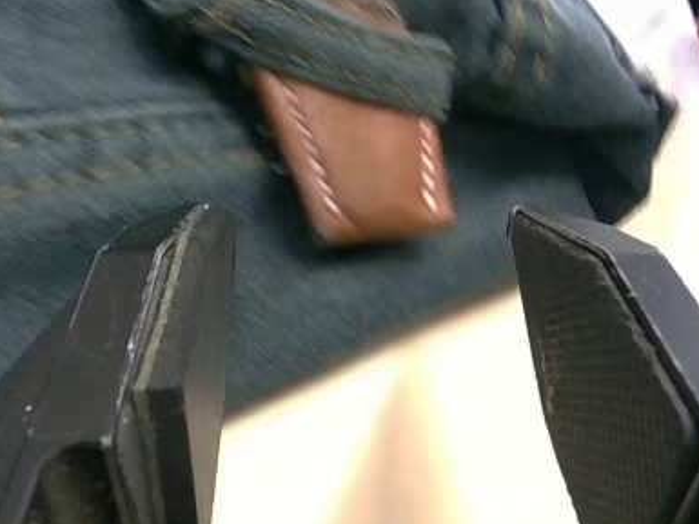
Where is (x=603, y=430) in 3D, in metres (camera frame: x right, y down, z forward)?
(0.025, 0.017, 0.073)

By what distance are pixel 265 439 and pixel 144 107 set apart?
0.183ft

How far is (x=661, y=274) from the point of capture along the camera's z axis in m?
0.072

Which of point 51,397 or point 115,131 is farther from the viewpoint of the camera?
point 115,131

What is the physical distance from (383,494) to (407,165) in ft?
0.192

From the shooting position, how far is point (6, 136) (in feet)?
0.303

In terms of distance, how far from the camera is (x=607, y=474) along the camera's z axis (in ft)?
0.238

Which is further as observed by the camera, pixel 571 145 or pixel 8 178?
pixel 571 145

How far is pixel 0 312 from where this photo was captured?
87 millimetres

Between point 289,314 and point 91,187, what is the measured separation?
0.131ft

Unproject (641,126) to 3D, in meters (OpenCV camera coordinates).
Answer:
(0.077, -0.036, 0.191)

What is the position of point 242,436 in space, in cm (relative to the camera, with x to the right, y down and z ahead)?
(-1.7, 2.7, 11.2)

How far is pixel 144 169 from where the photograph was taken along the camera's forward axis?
0.106 metres

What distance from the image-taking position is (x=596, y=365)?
7.4 centimetres

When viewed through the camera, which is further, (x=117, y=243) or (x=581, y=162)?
(x=581, y=162)

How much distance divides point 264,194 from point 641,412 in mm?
74

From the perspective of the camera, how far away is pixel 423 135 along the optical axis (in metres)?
0.138

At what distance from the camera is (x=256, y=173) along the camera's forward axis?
12.1cm

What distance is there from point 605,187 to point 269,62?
0.397 ft

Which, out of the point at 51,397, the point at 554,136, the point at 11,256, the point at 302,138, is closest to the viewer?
the point at 51,397

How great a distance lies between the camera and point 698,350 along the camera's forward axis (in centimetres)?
6.4

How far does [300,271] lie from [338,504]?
1.55 inches

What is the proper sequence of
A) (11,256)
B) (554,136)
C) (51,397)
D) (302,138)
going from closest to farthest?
(51,397) < (11,256) < (302,138) < (554,136)
